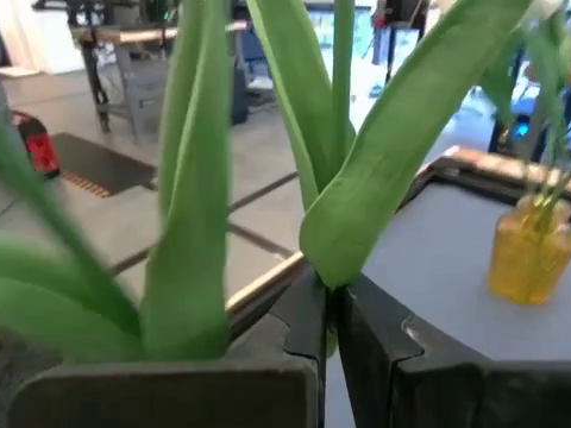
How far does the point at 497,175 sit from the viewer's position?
2.016ft

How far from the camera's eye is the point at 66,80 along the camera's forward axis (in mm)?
4908

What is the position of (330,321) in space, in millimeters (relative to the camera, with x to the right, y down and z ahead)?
(11, 25, 90)

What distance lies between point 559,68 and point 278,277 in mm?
303

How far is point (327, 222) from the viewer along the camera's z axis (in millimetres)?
90

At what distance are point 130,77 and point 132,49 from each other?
0.356 meters

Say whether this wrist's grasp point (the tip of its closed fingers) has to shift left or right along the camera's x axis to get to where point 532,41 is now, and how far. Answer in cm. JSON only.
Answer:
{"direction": "right", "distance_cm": 14.9}

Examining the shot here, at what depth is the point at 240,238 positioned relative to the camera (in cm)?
201.9

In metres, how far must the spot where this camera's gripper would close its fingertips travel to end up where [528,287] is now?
0.352

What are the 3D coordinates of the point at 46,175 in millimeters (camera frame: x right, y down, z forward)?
(-1636, -264, 2669)

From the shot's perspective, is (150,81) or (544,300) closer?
(544,300)

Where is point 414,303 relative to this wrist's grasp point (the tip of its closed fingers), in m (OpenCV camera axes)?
(0.120, 0.072, 0.281)

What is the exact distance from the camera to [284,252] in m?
1.893

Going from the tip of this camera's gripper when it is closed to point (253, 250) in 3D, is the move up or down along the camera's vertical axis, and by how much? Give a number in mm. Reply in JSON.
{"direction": "down", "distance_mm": 161}

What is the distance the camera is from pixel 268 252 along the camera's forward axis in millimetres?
1895

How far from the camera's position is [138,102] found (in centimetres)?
323.7

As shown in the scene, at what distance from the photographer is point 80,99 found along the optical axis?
4547mm

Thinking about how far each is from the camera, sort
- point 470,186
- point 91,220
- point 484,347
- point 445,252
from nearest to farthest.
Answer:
1. point 484,347
2. point 445,252
3. point 470,186
4. point 91,220

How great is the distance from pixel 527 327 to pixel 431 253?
132mm

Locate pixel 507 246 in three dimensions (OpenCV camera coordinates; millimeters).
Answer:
(218, 32, 371)

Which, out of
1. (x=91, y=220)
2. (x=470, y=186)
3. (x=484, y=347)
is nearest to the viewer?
(x=484, y=347)

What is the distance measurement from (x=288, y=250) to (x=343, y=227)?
5.999 ft

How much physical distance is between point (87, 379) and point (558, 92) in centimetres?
33.1

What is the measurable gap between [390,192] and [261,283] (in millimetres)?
333

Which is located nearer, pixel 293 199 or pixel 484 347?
pixel 484 347

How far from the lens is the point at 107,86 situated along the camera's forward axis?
350.8 centimetres

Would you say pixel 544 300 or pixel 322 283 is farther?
pixel 544 300
